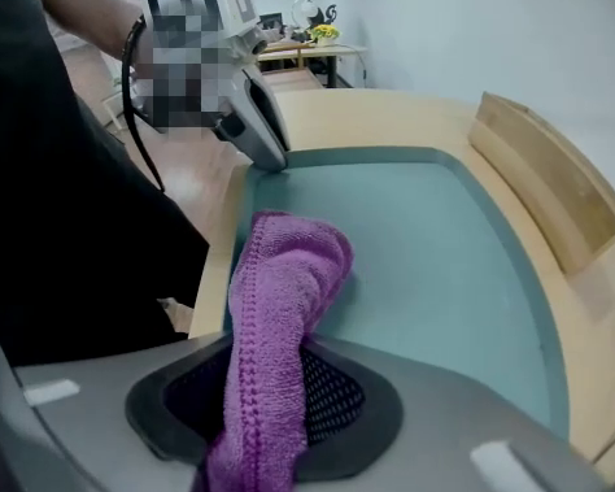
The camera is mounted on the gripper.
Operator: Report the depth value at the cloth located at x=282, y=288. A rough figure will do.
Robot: 9 centimetres
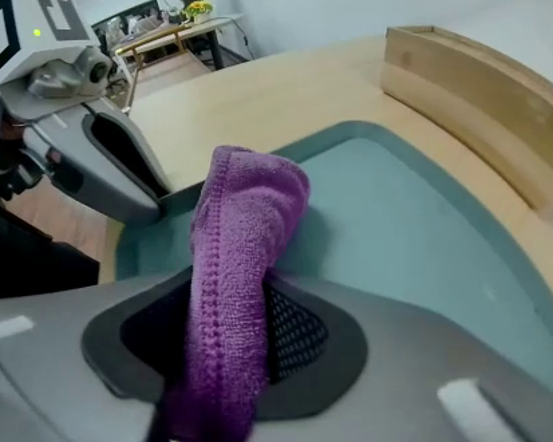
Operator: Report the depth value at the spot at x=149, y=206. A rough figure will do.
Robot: 12 centimetres
